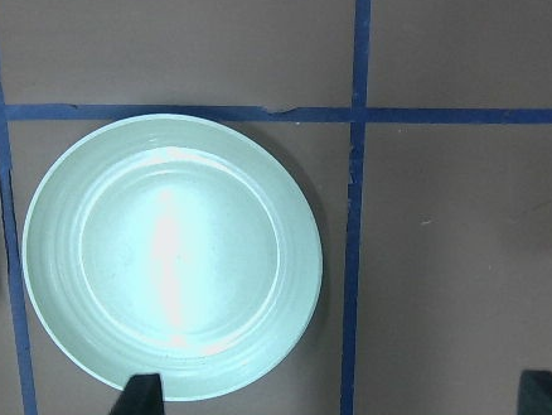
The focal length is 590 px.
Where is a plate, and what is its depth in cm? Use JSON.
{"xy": [170, 244], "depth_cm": 40.9}
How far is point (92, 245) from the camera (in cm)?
40.7
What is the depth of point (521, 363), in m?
0.443
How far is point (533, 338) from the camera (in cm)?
43.8
